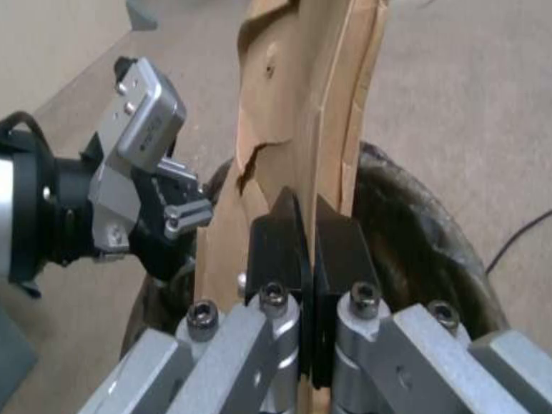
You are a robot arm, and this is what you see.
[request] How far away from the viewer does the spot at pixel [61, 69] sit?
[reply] It's roughly 1.25 m from the lens.
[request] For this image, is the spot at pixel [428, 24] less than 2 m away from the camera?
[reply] yes
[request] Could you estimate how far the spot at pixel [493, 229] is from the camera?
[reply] It's roughly 0.66 m from the lens.
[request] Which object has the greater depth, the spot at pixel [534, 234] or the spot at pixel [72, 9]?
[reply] It's the spot at pixel [72, 9].
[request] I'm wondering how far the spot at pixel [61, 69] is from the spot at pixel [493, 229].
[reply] Roughly 1.38 m.
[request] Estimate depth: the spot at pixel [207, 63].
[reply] The camera is 1.27 m from the spot at pixel [207, 63].
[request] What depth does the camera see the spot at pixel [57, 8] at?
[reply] About 1.20 m.
